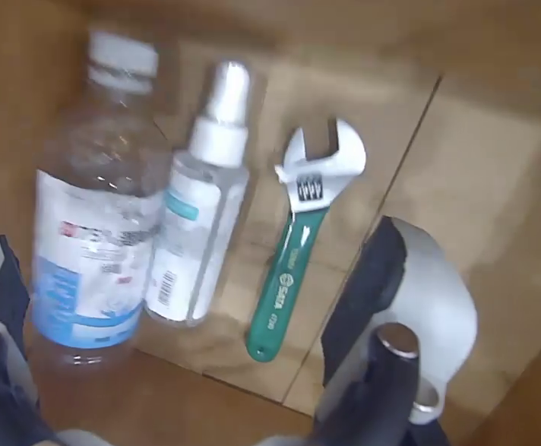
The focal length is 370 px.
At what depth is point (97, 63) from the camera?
0.147m

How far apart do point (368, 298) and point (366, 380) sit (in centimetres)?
2.9

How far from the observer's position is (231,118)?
162 millimetres

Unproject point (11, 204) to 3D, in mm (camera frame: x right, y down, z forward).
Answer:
(-117, -8, 145)

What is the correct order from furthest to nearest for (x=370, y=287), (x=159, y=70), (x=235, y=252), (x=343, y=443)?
(x=235, y=252), (x=159, y=70), (x=370, y=287), (x=343, y=443)

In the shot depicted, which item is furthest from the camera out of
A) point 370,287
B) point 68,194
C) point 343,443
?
point 68,194

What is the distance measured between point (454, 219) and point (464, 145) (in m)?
0.037

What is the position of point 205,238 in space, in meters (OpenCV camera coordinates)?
(-0.032, 0.007, 0.174)

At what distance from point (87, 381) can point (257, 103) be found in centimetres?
19.2

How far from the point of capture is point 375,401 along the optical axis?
7.5cm

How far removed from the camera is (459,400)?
0.240 metres

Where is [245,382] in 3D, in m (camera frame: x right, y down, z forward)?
(-0.018, 0.109, 0.250)

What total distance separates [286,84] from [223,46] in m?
0.037

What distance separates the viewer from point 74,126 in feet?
0.506

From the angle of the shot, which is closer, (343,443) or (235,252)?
(343,443)

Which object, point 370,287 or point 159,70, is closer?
point 370,287

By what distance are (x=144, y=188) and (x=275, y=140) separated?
72 mm

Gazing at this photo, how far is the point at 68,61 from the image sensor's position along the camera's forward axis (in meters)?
0.154

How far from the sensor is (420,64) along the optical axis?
16.7 cm

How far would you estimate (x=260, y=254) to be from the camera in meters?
0.218

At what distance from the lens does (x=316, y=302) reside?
0.225 meters

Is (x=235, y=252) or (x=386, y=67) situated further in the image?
(x=235, y=252)

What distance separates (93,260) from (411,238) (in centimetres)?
13.0
